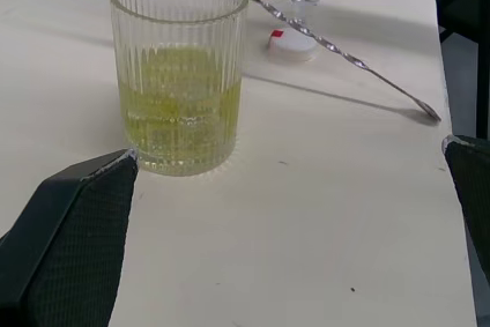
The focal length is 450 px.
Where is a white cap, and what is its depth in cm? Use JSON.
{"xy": [289, 44], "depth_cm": 37.7}
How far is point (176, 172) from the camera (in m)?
0.262
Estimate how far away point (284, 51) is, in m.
0.375
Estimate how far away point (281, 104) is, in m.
0.330
